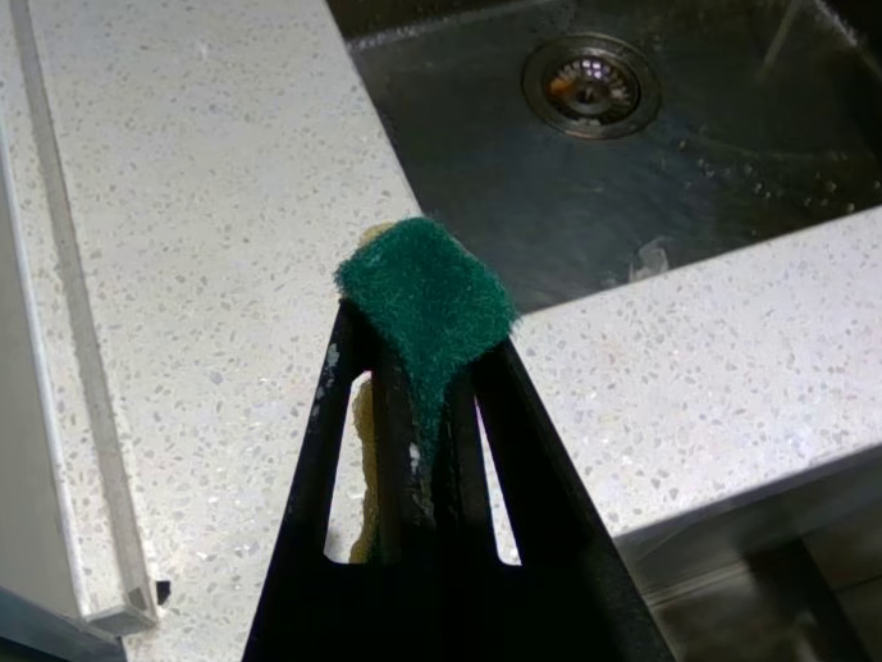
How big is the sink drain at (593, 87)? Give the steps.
Actual size: about 11.6 cm
Edges: (524, 87), (658, 87)
Size in pixels = 658 - 524 = 134 px
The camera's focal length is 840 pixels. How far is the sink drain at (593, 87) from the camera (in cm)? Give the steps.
Depth = focal length * actual size / size in pixels = 840 * 11.6 / 134 = 72.7 cm
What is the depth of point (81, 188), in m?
0.40
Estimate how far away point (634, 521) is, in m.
0.31
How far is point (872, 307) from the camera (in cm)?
34.7
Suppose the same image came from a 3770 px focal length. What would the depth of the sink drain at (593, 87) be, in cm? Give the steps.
Depth = focal length * actual size / size in pixels = 3770 * 11.6 / 134 = 326.4 cm
